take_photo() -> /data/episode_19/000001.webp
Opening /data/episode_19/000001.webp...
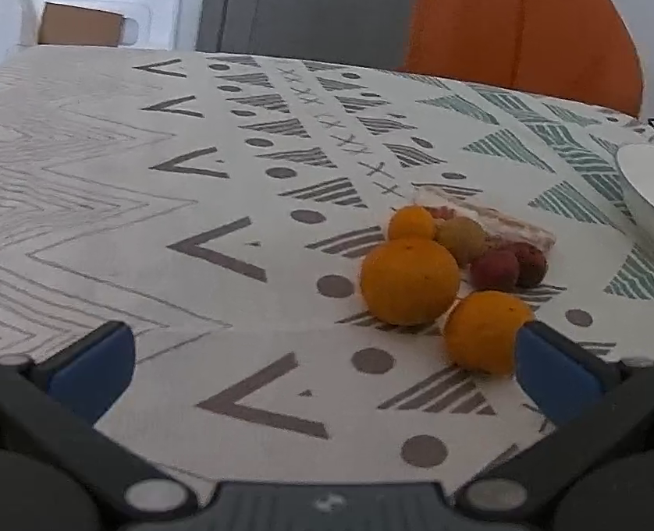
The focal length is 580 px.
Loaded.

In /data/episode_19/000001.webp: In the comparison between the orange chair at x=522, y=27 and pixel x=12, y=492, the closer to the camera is pixel x=12, y=492.
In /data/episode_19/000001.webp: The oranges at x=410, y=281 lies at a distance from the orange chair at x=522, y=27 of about 30.9in.
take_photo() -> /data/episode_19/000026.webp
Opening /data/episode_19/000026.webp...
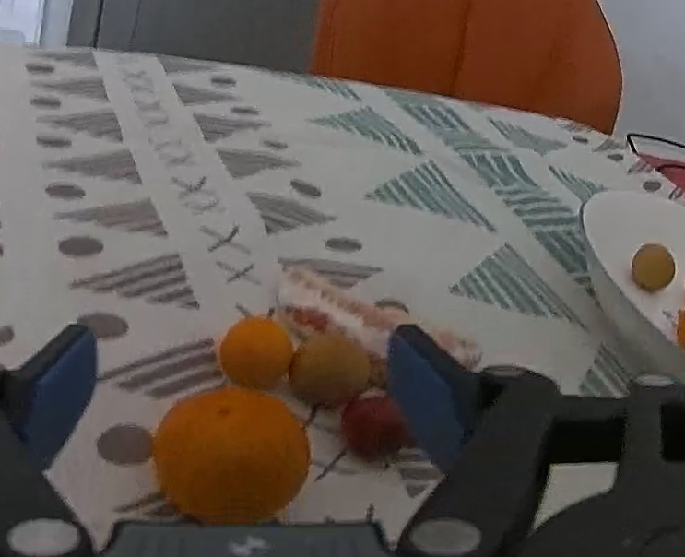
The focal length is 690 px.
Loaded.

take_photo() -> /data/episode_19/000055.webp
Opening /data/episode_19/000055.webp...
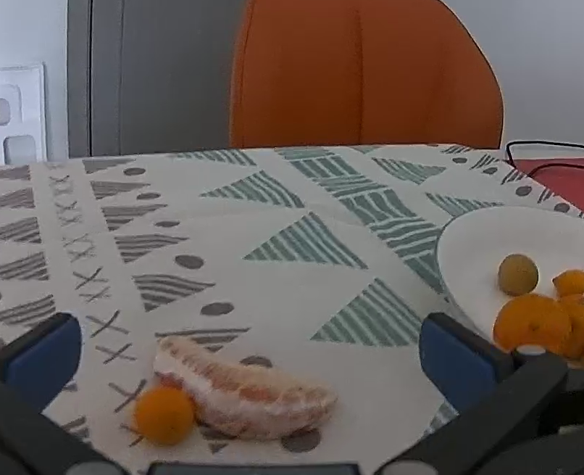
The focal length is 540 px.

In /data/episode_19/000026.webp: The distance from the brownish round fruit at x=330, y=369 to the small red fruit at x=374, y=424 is 1.0in.
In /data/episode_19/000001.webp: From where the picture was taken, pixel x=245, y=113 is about 15.8in away.
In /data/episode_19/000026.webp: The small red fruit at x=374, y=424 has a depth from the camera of 8.7in.
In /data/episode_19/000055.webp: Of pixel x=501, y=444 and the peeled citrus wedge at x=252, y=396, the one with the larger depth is the peeled citrus wedge at x=252, y=396.
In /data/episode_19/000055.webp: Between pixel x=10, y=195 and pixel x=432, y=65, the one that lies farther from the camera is pixel x=432, y=65.
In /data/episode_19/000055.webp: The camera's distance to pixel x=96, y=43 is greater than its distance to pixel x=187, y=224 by 42.5in.
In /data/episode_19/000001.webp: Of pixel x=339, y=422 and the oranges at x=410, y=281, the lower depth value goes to pixel x=339, y=422.
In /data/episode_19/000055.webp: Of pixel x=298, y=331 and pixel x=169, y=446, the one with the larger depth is pixel x=298, y=331.
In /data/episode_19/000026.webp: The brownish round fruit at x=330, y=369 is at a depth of 9.1in.
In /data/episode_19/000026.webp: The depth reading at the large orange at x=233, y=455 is 6.9in.
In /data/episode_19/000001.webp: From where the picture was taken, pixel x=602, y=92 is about 34.5in away.
